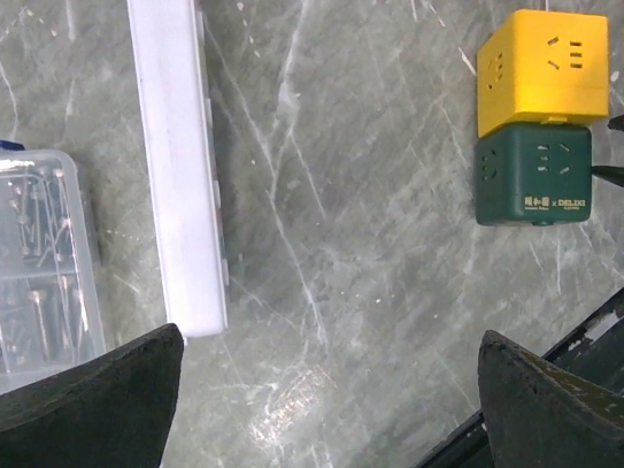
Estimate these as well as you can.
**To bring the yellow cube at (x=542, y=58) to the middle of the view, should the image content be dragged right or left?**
left

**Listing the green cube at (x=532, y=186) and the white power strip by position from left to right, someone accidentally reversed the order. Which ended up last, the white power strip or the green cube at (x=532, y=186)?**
the white power strip

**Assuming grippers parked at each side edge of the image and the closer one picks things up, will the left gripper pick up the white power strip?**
yes

